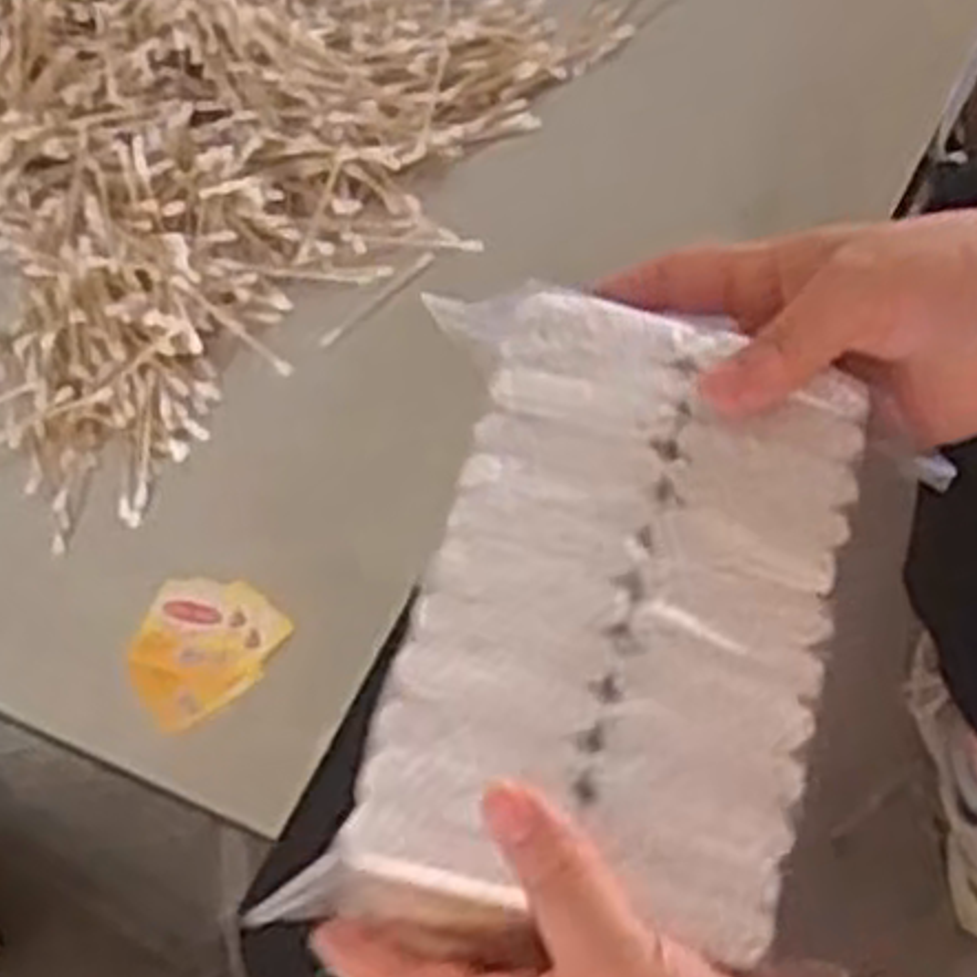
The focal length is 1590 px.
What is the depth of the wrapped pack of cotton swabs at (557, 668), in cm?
45.3
